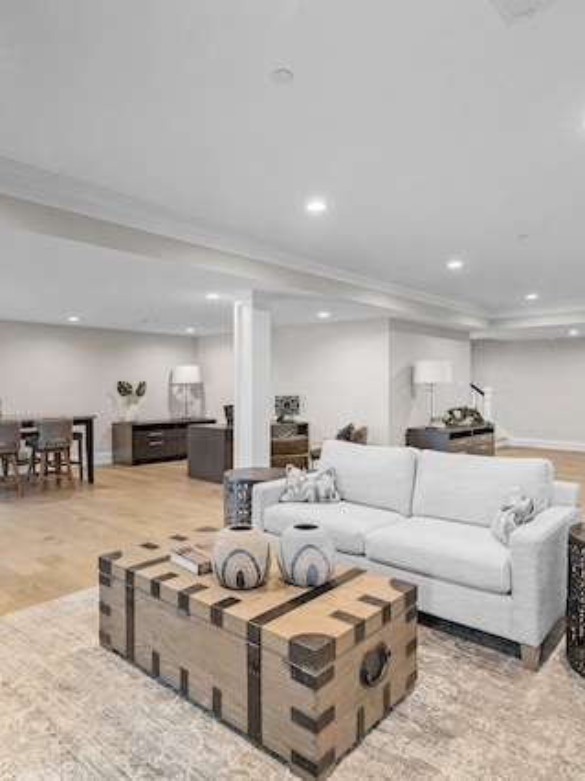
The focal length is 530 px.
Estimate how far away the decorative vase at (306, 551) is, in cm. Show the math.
Edge pixels: (306, 523), (306, 587)
Physical size ≈ 26.3 cm
Size in pixels = 587 - 523 = 64 px
Depth = focal length × physical size / size in pixels = 530 × 26.3 / 64 = 217.8 cm
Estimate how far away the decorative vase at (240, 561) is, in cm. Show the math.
Edge pixels: (240, 524), (240, 590)
Physical size ≈ 27.0 cm
Size in pixels = 590 - 524 = 66 px
Depth = focal length × physical size / size in pixels = 530 × 27.0 / 66 = 216.8 cm
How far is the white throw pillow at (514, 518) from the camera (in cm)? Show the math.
Edge pixels: (531, 496), (493, 536)
Physical size ≈ 27.4 cm
Size in pixels = √((531 - 493)² + (536 - 496)²) = 55 px
Depth = focal length × physical size / size in pixels = 530 × 27.4 / 55 = 264.0 cm
